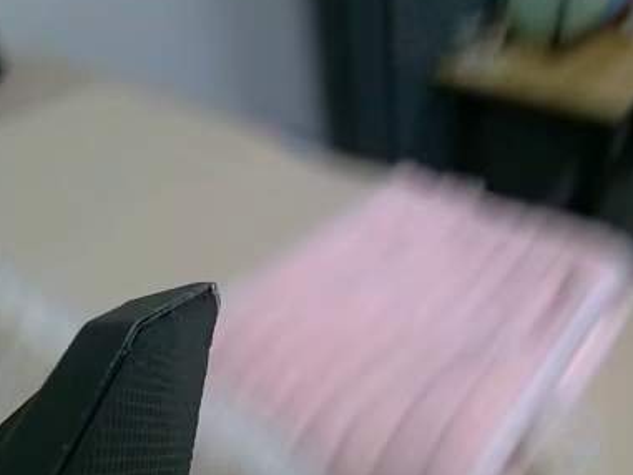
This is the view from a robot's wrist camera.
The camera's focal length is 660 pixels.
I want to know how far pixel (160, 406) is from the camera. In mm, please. 78 mm.
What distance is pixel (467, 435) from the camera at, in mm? 188 mm.
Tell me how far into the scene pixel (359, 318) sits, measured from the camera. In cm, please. 24.5 cm.
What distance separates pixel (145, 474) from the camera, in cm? 7.3 cm.
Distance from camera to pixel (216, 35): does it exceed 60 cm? Yes.
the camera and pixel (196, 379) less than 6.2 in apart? Yes.
